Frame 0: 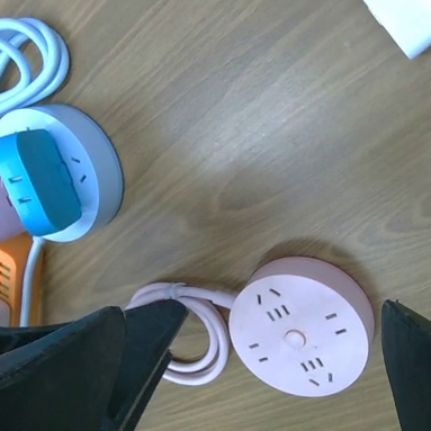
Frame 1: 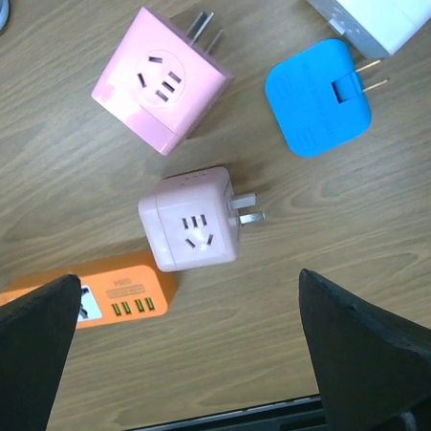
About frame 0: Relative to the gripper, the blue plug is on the left.
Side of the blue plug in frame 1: right.
